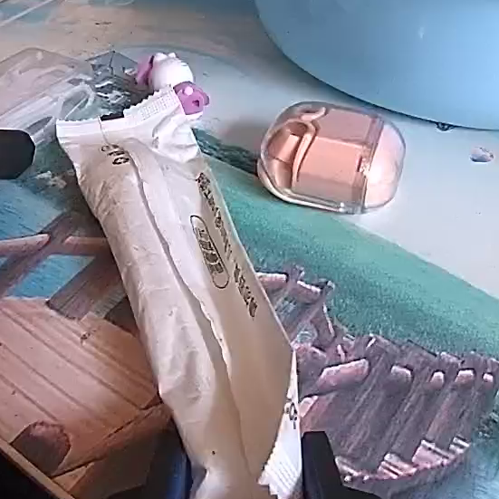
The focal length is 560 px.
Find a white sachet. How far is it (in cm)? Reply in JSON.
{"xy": [221, 356], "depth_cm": 12.8}
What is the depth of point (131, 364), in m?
0.15
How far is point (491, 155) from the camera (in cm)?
21.5
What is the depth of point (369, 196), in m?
0.17
